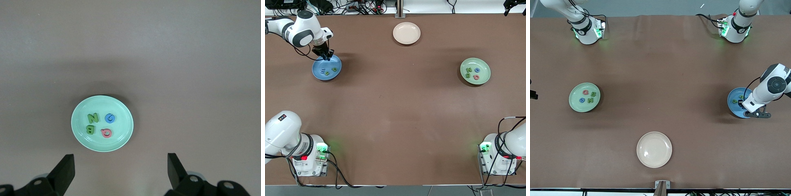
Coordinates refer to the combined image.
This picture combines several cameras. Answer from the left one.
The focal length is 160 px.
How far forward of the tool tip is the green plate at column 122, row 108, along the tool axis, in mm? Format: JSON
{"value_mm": 344}

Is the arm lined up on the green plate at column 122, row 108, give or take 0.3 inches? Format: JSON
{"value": false}

